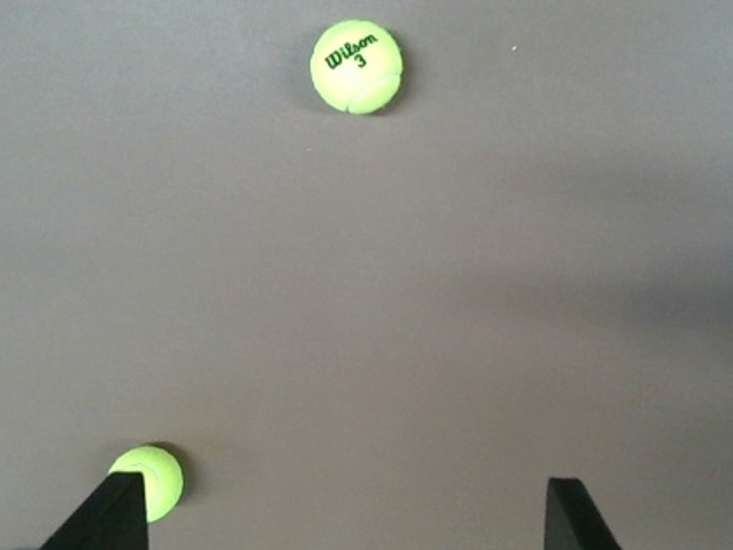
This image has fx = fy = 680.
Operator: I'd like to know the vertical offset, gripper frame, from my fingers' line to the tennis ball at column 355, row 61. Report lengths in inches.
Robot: Up: 6.9in.
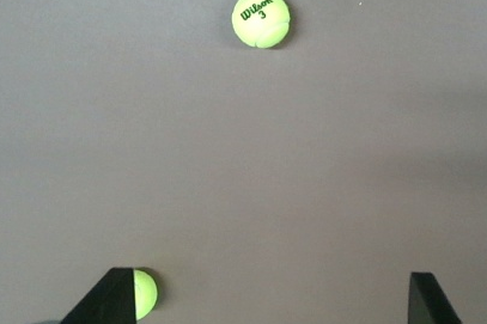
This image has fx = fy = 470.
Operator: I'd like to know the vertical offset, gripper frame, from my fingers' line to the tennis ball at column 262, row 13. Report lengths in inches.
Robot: Up: 6.1in.
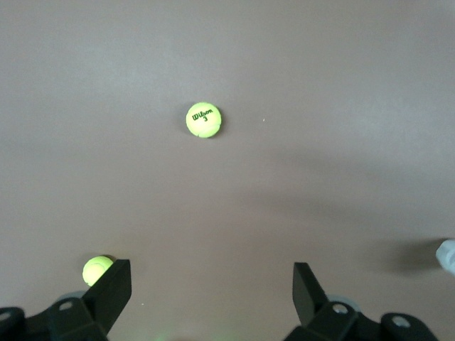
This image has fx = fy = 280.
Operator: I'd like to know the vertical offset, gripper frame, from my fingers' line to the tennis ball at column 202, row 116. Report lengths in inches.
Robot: Up: 5.4in.
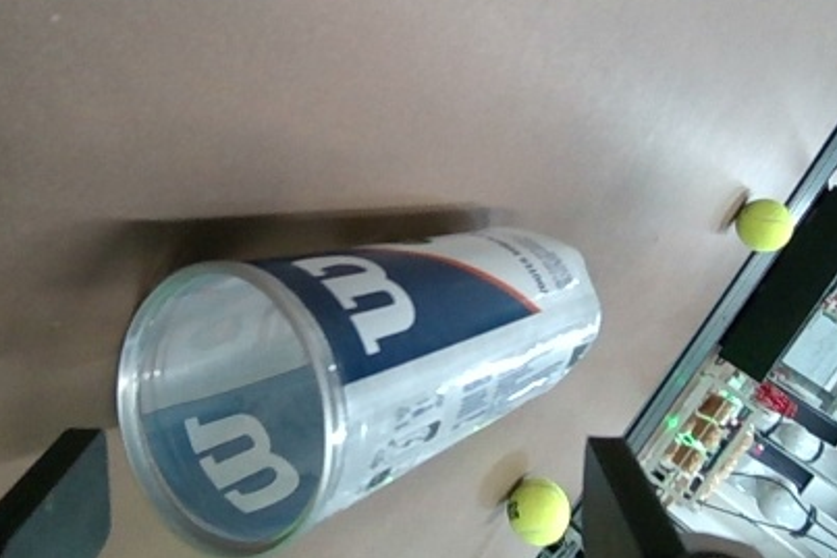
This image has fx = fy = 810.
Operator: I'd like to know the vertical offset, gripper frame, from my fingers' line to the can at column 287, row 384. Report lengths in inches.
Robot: Up: 0.2in.
